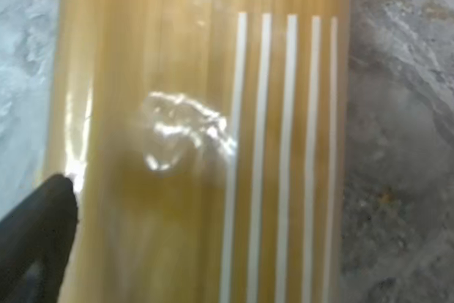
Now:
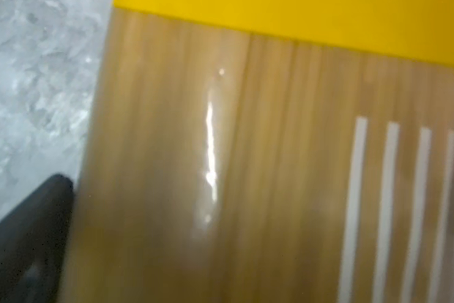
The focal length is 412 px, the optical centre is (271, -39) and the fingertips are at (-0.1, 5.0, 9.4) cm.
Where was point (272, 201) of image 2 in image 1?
[186, 87]
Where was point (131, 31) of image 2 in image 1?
out of view
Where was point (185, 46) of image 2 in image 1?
out of view
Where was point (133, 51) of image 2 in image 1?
out of view
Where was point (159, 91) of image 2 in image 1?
[100, 19]
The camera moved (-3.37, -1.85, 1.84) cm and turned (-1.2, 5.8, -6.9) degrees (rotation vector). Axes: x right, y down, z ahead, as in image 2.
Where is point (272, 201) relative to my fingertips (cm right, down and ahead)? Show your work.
Match in image 1: (186, 87)
Lens distortion: small
Without the rotation = (186, 87) rotated by (1.2, -5.8, 6.9) degrees = (128, 67)
Parallax in x = 128 - 272 = -144 px
Pixels from centre = 128 - 271 = -143 px
Depth = (focal length * move right - pixels from centre * move ahead) / parallax = (412 * (-3.37) - (-143) * 1.84) / (-144) = (-1388.44 - (-263.12)) / (-144) = -1125.32 / (-144) = 7.8 cm
Right of the camera ~ 0.0 cm
Down from the camera ~ 4.3 cm
Offset = (right, down, depth) - fingertips = (0.0, 4.3, 7.8) - (-0.1, 5.0, 9.4) = (0.1, -0.7, -1.6) cm
Would closing now pinch that exact spot? maybe
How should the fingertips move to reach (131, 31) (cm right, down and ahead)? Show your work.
Match in image 1: out of view, so can't triangulate
Depth by eye ~ 7.8 cm
Right of the camera = (x - centre x) * depth / focal length = (131 - 271) * 7.8 / 412 = -2.7 cm
Down from the camera = (y - centre y) * depth / focal length = (31 - (-39)) * 7.8 / 412 = 1.3 cm
Offset = (right, down, depth) - fingertips = (-2.7, 1.3, 7.8) - (-0.1, 5.0, 9.4) = (-2.6, -3.7, -1.6) cm
Would closing now pinch that exact spot? no
